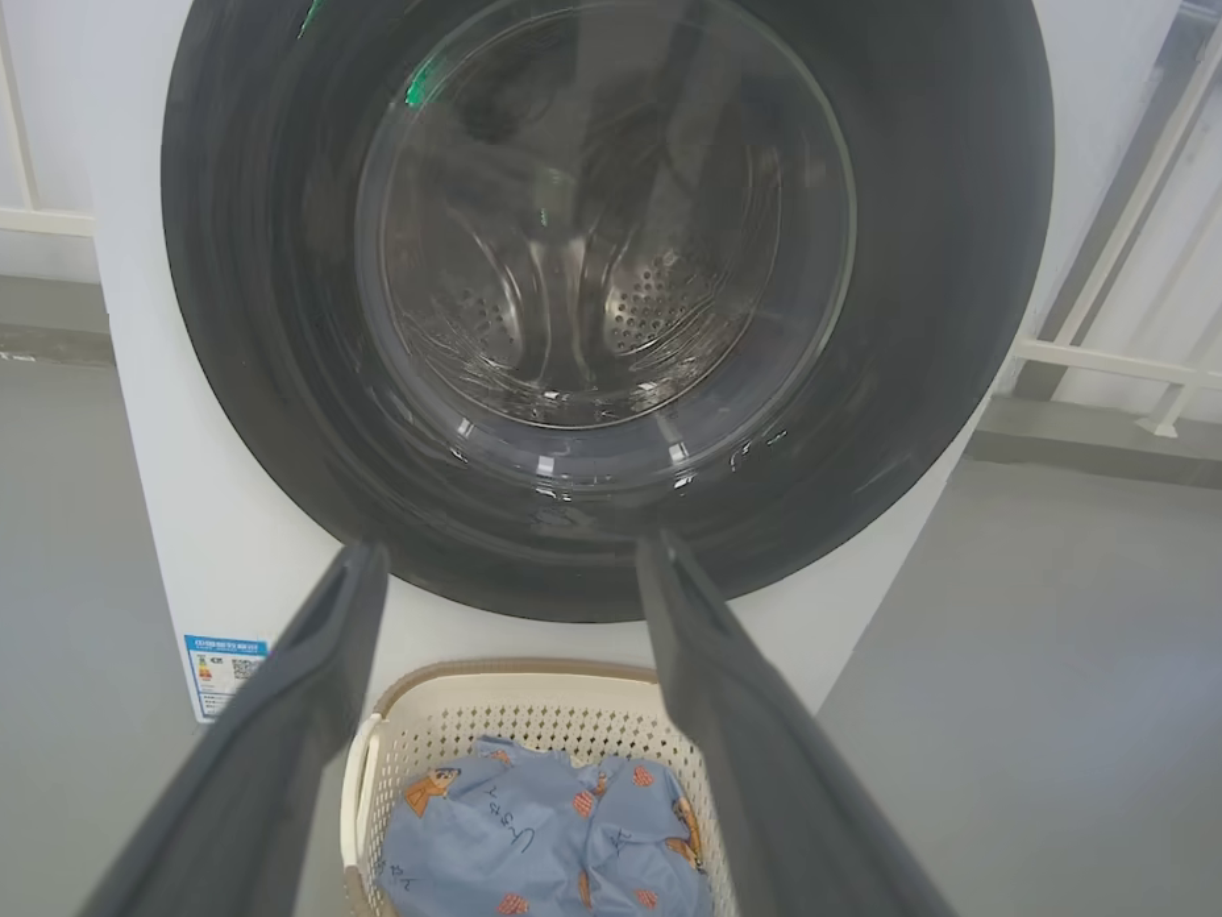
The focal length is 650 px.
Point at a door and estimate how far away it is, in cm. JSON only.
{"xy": [282, 240], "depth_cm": 35.1}
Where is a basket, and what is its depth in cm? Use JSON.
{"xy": [532, 681], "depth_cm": 53.8}
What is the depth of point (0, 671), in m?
0.591
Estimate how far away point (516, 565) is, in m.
0.447
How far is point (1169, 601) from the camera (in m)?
0.957
